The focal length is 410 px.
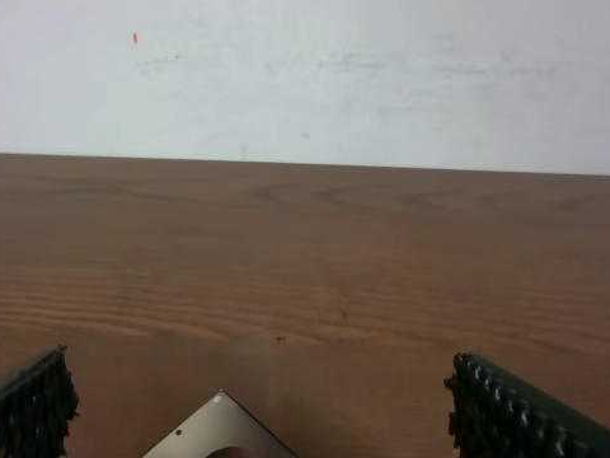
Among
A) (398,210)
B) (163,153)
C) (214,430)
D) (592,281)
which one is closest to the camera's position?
(214,430)

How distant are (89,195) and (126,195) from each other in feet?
0.152

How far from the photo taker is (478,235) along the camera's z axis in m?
0.479

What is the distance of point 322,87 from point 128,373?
1.435ft

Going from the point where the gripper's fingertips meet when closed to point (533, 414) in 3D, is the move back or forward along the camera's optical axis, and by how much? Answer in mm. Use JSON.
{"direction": "back", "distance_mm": 20}

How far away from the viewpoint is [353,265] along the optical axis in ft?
1.361

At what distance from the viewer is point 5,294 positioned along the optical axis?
340mm

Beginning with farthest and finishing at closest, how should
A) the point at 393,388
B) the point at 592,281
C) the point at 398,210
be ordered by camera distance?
the point at 398,210 → the point at 592,281 → the point at 393,388

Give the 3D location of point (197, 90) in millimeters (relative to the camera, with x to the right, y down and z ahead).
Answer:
(-151, -192, 565)

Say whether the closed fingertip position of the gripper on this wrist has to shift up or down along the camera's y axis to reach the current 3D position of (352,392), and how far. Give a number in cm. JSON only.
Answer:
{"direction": "down", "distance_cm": 7.9}

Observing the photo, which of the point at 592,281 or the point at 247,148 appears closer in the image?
the point at 592,281

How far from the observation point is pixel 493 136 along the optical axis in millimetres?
616

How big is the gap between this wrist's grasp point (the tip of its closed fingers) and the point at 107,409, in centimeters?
22.1

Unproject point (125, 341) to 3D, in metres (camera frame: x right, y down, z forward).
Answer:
(-0.140, 0.087, 0.309)

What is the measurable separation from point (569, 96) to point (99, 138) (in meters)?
0.669

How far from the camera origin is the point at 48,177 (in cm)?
53.7

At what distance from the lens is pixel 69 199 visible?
493 mm

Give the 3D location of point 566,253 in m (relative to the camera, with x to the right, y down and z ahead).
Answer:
(0.275, 0.026, 0.458)

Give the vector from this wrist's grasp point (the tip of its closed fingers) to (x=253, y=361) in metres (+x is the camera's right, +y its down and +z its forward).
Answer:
(-0.030, 0.064, 0.208)

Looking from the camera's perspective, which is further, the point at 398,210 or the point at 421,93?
the point at 421,93

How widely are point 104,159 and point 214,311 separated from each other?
1.239 feet

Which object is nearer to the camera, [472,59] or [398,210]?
[398,210]

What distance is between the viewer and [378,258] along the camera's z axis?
0.427 metres

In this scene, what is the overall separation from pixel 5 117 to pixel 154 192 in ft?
0.919

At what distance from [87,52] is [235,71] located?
0.665 feet

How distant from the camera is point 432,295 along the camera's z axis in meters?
0.383

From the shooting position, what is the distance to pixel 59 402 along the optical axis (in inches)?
3.47
